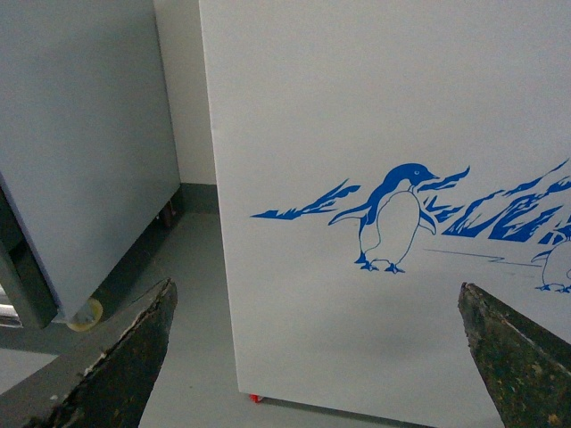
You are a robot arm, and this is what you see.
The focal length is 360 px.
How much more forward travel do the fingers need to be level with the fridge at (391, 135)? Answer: 23.4 centimeters
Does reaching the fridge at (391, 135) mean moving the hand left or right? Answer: right
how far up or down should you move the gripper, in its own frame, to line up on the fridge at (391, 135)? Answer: down: 2.5 centimeters
